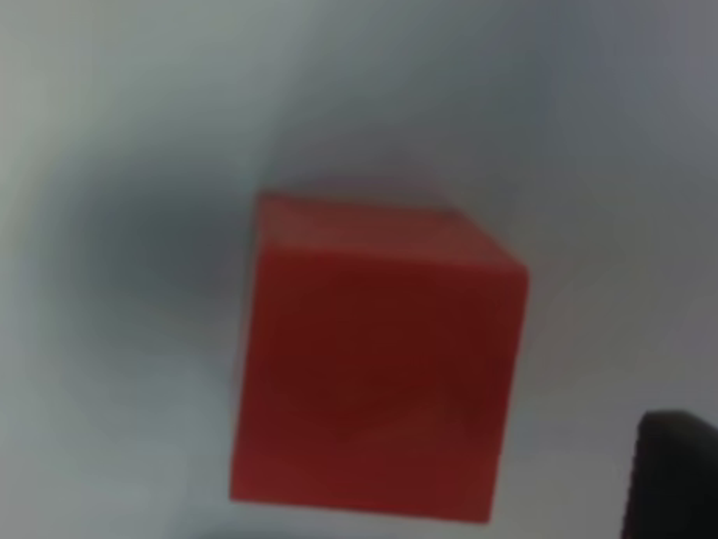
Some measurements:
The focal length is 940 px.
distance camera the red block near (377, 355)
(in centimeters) The camera sees the red block near (377, 355) at a depth of 12.8 centimeters.
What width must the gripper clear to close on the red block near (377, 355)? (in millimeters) To fit around the red block near (377, 355), the fingers should spread 36 millimeters.
